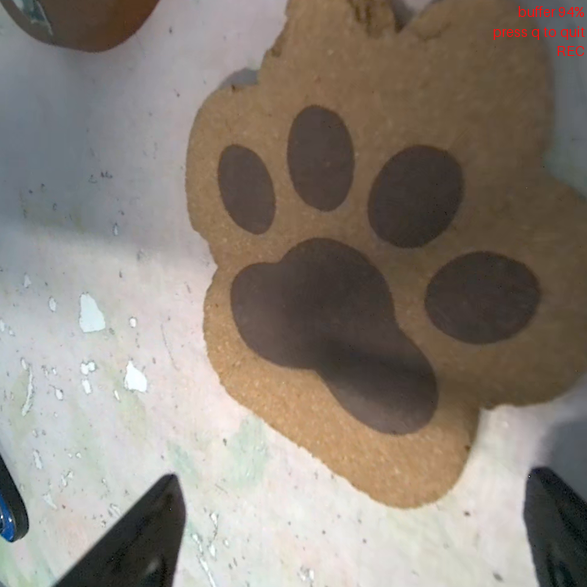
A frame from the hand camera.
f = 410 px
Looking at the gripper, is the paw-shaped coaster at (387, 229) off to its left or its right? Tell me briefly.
From what I can see, right.
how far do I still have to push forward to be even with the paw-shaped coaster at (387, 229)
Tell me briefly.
I'd say 3.2 cm.
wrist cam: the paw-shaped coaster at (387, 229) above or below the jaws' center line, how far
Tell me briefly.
4.7 cm up relative to the gripper axis.
